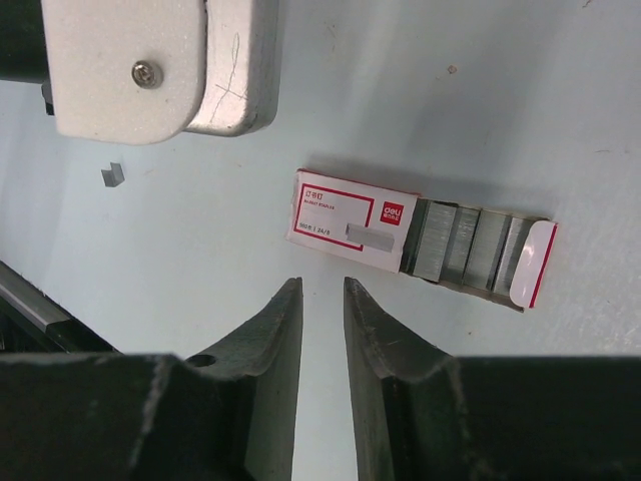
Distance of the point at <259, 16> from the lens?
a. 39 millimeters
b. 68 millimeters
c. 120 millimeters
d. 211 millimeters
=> b.
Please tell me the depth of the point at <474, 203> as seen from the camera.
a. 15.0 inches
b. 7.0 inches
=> b.
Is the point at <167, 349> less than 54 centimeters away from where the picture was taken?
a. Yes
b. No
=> a.
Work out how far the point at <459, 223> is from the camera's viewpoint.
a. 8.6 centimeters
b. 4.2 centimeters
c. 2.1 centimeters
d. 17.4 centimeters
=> d.
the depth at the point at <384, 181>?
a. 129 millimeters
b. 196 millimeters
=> b.
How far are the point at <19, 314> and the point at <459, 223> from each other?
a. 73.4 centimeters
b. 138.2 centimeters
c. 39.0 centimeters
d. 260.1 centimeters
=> c.
